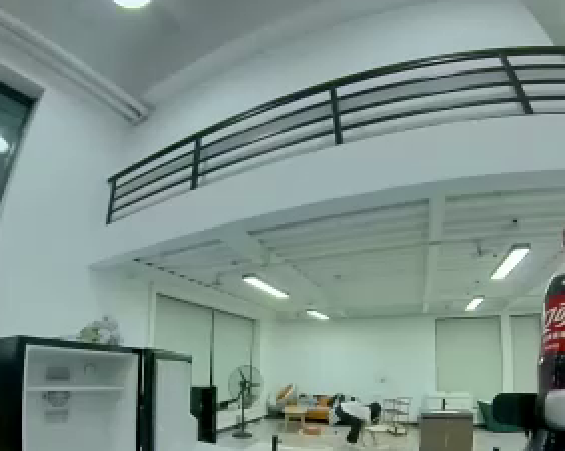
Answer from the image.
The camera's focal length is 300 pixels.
- Depth of the spot at pixel <113, 195> from the viewer?
- 4.16 meters
- What is the distance between the camera and the spot at pixel <287, 261>?
- 4.25 meters
- At what distance from the camera does the spot at pixel <117, 209> appear?
- 3.96 meters
- Give me the range from the camera to the spot at pixel <327, 85>.
- 3.16 meters
- Seen from the camera, which is farther off, the spot at pixel <499, 205> or the spot at pixel <443, 333>?
- the spot at pixel <443, 333>
- Depth of the spot at pixel <393, 355> from the viewer?
- 6.15 meters
